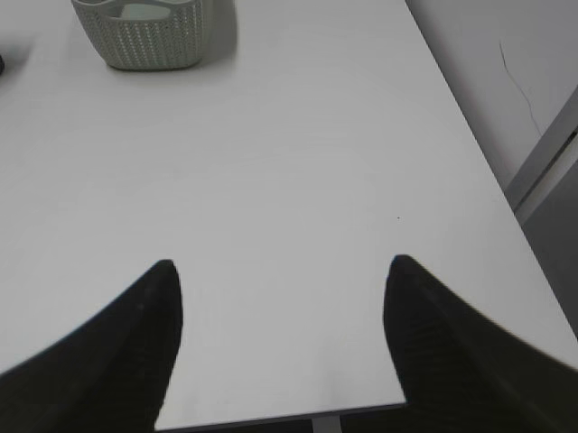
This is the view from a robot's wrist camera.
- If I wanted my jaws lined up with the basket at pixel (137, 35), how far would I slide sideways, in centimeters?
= left: 15.2
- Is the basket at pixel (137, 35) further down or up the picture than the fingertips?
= up
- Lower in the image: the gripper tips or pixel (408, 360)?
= pixel (408, 360)
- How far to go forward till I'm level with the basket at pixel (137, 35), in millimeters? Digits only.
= 415
